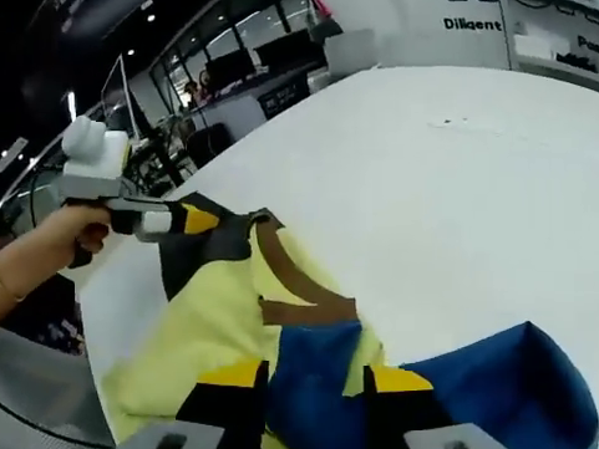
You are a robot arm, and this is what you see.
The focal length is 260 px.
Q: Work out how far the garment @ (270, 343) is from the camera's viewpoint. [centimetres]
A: 15.5 centimeters
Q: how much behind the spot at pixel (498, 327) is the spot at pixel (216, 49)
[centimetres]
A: 372.4 centimeters
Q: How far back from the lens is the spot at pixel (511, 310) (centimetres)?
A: 12.5 centimeters
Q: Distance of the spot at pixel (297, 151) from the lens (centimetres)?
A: 43.5 centimeters
